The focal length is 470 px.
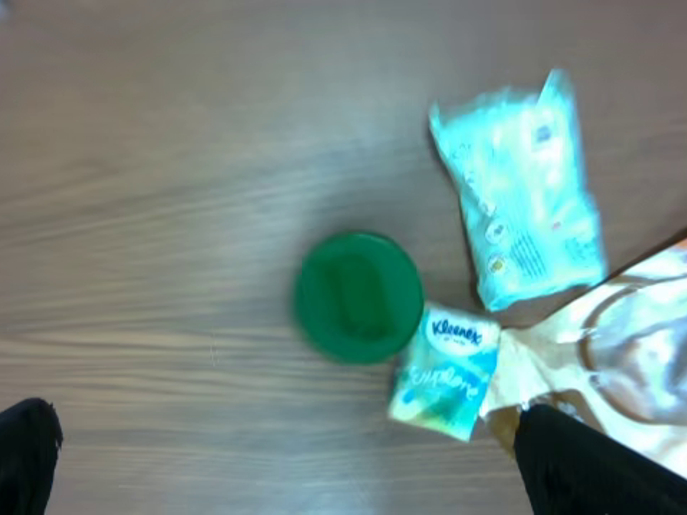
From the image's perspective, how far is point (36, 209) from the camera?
0.317 meters

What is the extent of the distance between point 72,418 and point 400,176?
11.80 inches

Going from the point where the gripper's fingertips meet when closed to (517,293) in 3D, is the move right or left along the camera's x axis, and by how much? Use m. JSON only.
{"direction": "right", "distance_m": 0.113}

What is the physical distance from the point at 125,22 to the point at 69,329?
8.82 inches

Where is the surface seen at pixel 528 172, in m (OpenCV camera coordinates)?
(0.111, -0.051, 0.291)

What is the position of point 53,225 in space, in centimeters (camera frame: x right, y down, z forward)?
(-21.1, -2.4, 31.8)

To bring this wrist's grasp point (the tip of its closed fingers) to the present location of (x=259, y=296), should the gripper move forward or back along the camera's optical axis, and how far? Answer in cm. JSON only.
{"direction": "forward", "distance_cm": 22.8}

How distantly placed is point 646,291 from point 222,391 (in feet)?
0.940

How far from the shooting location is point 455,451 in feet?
1.088

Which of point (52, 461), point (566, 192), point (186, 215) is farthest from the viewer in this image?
point (186, 215)

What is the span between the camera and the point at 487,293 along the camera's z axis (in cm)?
29.6

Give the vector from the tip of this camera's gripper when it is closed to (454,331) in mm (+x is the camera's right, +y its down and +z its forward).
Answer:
(77, 11, 201)

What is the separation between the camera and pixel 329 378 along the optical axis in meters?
0.327

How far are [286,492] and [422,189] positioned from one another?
0.778ft

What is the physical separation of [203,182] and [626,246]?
28.2 centimetres

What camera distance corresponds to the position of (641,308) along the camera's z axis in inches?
12.11

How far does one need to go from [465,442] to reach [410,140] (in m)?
0.211

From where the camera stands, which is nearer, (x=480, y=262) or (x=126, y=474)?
(x=480, y=262)

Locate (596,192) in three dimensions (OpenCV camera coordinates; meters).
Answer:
(0.162, -0.042, 0.314)

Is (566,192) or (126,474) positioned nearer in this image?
(566,192)

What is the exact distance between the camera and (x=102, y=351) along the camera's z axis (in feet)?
1.071

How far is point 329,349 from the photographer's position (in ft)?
0.787

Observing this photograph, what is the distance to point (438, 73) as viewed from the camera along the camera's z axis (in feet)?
1.010

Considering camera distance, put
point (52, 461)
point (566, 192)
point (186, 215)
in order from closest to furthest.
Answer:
1. point (52, 461)
2. point (566, 192)
3. point (186, 215)

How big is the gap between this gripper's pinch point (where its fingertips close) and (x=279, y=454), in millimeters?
264

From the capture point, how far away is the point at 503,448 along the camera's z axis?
1.084ft

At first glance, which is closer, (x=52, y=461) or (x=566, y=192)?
(x=52, y=461)
